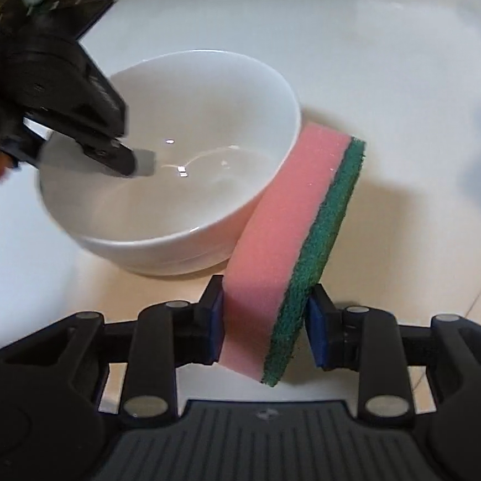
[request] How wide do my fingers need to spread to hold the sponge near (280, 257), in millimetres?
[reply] About 29 mm.
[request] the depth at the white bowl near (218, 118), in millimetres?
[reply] About 290 mm.
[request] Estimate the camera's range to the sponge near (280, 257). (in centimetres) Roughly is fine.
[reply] About 13 cm.
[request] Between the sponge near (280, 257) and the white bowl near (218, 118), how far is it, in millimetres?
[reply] About 179 mm.
